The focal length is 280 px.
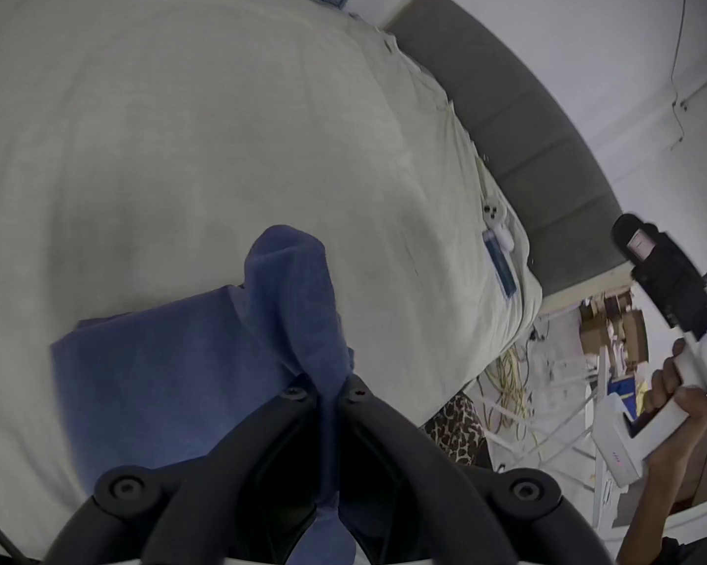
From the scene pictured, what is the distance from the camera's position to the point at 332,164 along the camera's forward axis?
0.343 meters

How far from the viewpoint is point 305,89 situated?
0.361 meters

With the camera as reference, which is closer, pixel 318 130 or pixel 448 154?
pixel 318 130

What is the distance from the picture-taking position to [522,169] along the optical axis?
1.919ft

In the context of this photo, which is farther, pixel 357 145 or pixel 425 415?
pixel 357 145

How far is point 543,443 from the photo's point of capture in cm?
95.3

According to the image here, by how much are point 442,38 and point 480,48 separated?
0.149 m

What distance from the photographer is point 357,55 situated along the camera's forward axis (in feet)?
1.678

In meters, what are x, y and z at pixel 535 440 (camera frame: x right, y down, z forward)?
(1.295, 1.141, 1.514)

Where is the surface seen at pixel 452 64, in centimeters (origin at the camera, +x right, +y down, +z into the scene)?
(32.1, -65.3, 64.2)

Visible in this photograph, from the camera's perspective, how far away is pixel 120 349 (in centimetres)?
13.6

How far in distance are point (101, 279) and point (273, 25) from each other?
22.20 inches

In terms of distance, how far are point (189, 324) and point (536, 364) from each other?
2.332m

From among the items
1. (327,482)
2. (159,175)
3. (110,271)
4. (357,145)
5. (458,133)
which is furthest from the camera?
(458,133)

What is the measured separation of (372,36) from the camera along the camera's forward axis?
662 millimetres

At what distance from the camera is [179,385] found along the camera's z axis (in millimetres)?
154

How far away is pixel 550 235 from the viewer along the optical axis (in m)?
0.566

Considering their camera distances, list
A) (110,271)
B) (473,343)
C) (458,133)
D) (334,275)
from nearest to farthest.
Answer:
(110,271) < (334,275) < (473,343) < (458,133)

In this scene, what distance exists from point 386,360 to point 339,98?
0.414 m

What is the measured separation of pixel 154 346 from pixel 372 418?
0.152 meters

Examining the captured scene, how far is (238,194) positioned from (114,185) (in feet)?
0.403

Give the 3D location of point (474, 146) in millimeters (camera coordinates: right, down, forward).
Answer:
(336, -356, 651)

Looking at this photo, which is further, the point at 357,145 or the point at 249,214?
the point at 357,145
